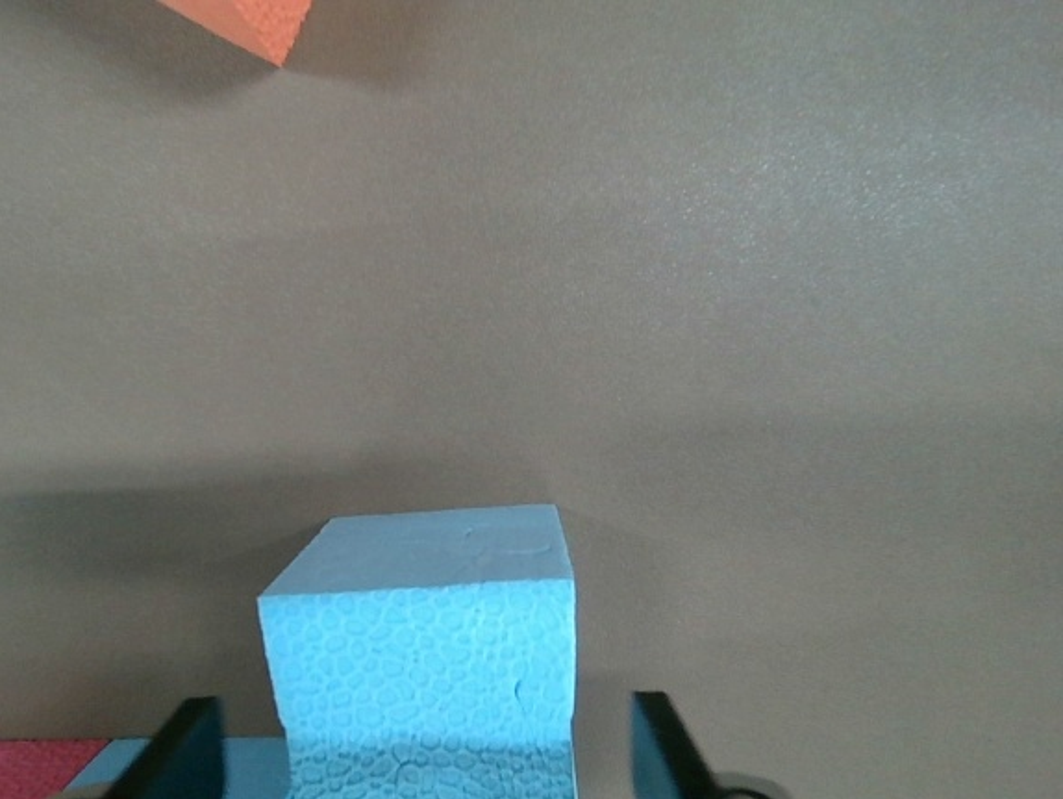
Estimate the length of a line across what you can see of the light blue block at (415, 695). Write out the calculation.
Physical size ≈ 5.4 cm
Edge pixels: (274, 701), (574, 689)
Apparent size = √((574 − 274)² + (701 − 689)²) = 300 px
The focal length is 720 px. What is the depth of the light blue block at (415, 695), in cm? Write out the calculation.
Depth = focal length × physical size / apparent size = 720 × 5.4 / 300 = 13.0 cm
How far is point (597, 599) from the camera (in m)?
0.193
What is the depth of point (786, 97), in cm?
17.3
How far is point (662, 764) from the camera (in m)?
0.123
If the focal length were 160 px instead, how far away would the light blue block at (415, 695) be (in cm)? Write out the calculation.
Depth = focal length × physical size / apparent size = 160 × 5.4 / 300 = 2.9 cm
